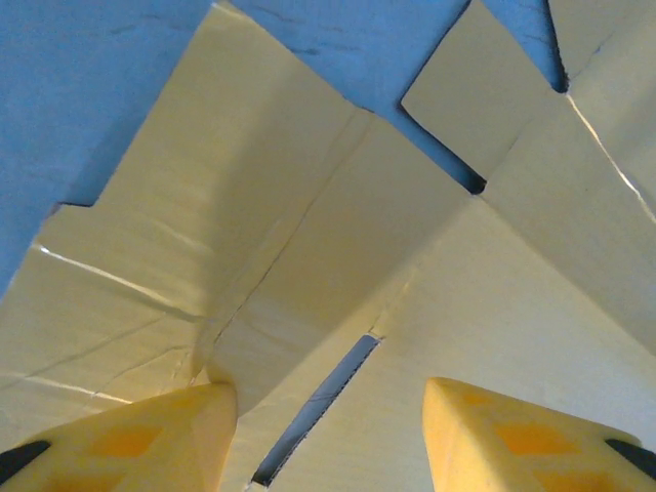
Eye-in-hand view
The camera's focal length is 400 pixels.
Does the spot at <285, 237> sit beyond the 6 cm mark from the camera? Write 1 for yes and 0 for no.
1
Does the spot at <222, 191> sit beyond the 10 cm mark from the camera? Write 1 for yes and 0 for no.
0
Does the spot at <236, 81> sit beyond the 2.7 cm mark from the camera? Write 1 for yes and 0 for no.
1
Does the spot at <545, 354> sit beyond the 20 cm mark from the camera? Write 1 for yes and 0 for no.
0
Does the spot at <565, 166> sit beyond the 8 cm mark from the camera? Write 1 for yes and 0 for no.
1
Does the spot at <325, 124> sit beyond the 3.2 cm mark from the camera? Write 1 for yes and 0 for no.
1
